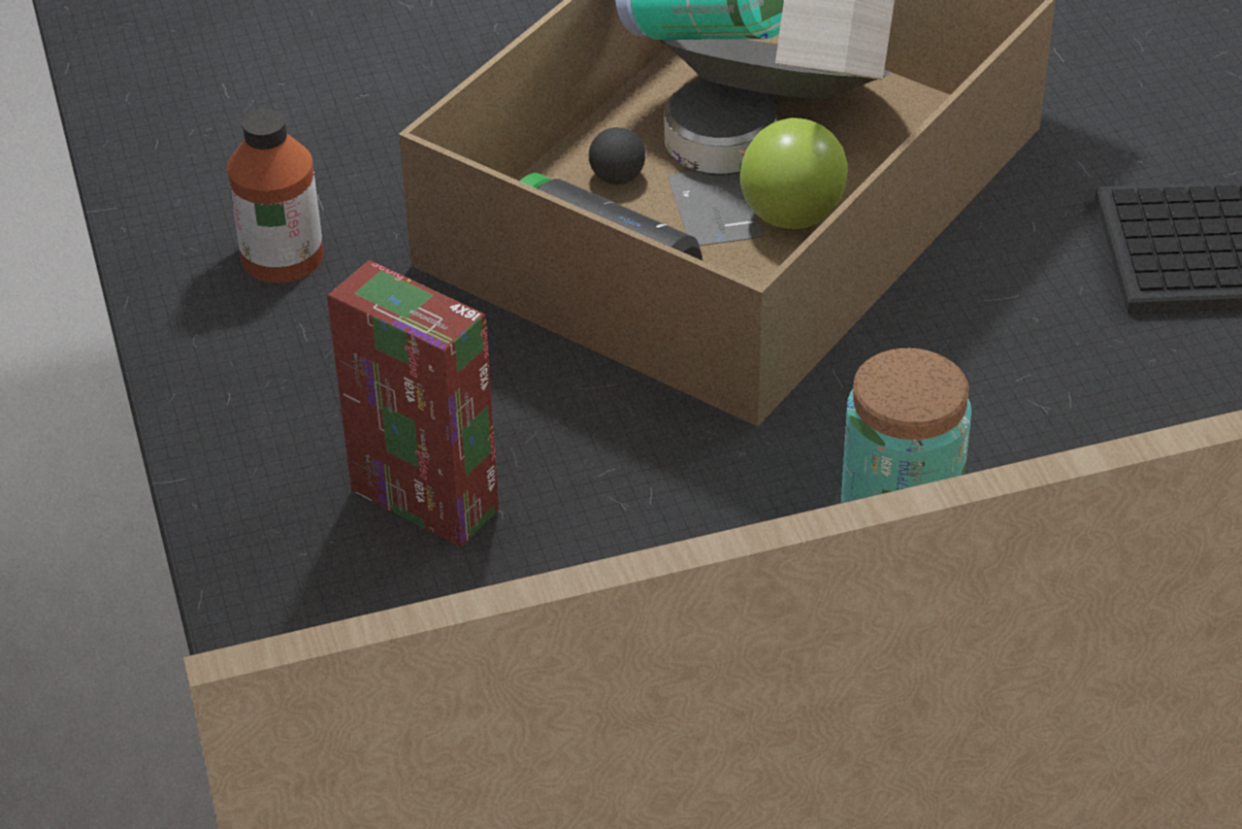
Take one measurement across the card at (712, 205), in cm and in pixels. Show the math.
Actual size ≈ 5.1 cm
Edges: (681, 216), (743, 196)
Size in the image = √((743 - 681)² + (216 - 196)²) = 65 px
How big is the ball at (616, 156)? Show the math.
Actual size ≈ 4.2 cm
Edges: (616, 127), (616, 183)
Size in the image = 183 - 127 = 56 px
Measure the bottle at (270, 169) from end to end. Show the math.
Actual size ≈ 13.0 cm
Edges: (262, 109), (285, 282)
Size in the image = √((285 - 262)² + (282 - 109)²) = 175 px
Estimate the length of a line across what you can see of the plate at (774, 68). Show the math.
Actual size ≈ 14.4 cm
Edges: (675, 53), (867, 83)
Size in the image = √((867 - 675)² + (83 - 53)²) = 194 px
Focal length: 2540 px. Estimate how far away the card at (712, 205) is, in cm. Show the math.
Distance = focal length · actual size / size in the image = 2540 · 5.1 / 65 = 199.3 cm
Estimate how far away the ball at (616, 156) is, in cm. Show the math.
Distance = focal length · actual size / size in the image = 2540 · 4.2 / 56 = 190.5 cm
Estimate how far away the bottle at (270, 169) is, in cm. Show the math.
Distance = focal length · actual size / size in the image = 2540 · 13.0 / 175 = 188.7 cm
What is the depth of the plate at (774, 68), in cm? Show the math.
Distance = focal length · actual size / size in the image = 2540 · 14.4 / 194 = 188.5 cm
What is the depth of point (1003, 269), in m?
1.837
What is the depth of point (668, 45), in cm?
188.7
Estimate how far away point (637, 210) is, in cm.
188.7
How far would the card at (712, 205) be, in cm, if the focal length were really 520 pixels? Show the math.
Distance = focal length · actual size / size in the image = 520 · 5.1 / 65 = 40.8 cm
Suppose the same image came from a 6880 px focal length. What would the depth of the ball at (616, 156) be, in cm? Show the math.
Distance = focal length · actual size / size in the image = 6880 · 4.2 / 56 = 516.0 cm
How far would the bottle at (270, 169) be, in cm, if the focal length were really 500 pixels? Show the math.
Distance = focal length · actual size / size in the image = 500 · 13.0 / 175 = 37.1 cm
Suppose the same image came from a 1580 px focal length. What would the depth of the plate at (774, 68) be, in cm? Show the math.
Distance = focal length · actual size / size in the image = 1580 · 14.4 / 194 = 117.3 cm
